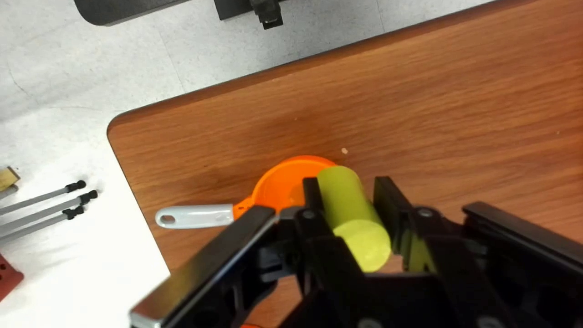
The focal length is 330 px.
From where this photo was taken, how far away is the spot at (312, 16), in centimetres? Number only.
93
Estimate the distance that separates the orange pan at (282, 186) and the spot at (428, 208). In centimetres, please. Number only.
17
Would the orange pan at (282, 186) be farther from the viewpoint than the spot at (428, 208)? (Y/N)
Y
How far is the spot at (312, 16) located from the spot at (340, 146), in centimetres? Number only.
76
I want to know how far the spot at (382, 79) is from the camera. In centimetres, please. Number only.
27
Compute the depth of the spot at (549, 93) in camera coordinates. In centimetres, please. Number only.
27
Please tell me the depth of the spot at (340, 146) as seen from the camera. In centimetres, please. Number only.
29
